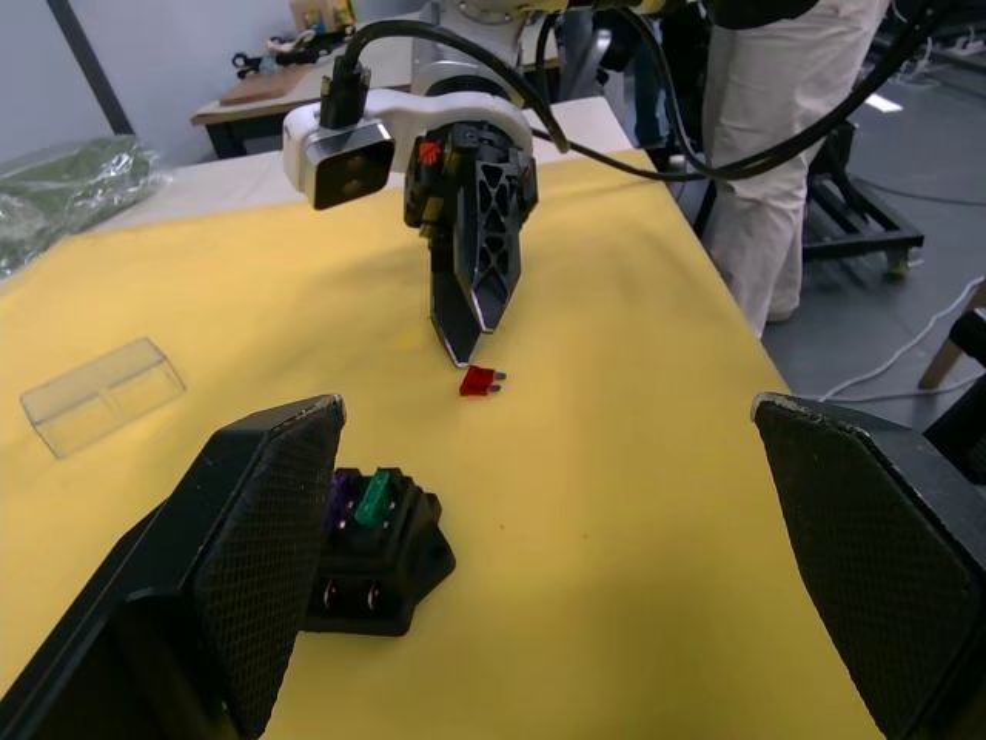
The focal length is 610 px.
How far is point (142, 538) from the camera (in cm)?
6.2
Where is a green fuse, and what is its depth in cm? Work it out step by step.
Position in the image: (375, 507)
Edges: (365, 527), (389, 476)
Apparent span = √((389 − 365)² + (527 − 476)²) = 56 px
Real span ≈ 1.7 cm
Distance from the camera = focal length × real span ÷ apparent span = 610 × 1.7 ÷ 56 = 18.5 cm
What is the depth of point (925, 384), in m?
1.24
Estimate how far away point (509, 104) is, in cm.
30.3
